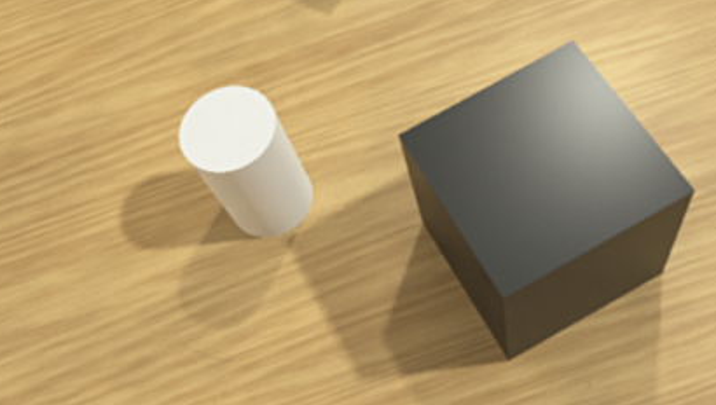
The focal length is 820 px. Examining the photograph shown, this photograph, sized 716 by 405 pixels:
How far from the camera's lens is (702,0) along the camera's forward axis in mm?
295

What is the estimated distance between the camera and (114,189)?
1.003 feet

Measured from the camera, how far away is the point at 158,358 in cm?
27.2

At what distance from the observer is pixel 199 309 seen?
10.90 inches

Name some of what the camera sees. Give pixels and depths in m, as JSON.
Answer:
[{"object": "block", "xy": [545, 198], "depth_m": 0.210}, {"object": "cylinder", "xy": [247, 161], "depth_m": 0.245}]

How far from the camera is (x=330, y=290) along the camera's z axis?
0.889ft

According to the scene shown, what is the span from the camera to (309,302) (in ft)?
0.89

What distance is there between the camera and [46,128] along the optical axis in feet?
1.06
